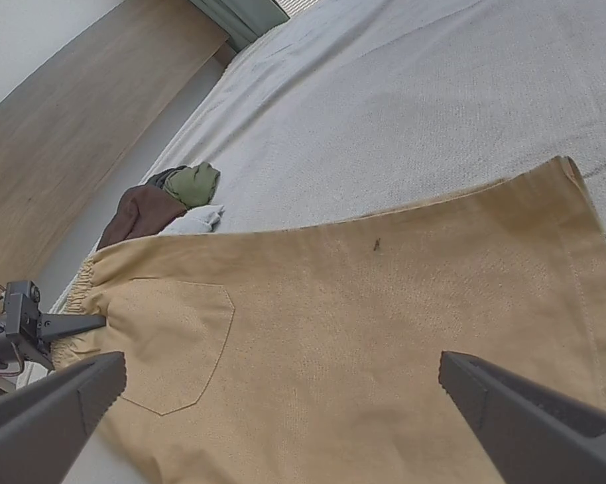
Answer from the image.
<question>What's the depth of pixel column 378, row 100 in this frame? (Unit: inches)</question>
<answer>14.5</answer>
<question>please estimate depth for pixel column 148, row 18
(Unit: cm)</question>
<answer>101.9</answer>
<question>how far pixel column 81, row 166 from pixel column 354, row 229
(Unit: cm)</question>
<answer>93.6</answer>
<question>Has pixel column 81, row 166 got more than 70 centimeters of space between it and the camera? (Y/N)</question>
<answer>Y</answer>
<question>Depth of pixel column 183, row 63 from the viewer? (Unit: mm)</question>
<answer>1110</answer>
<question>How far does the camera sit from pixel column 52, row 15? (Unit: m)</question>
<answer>0.826</answer>
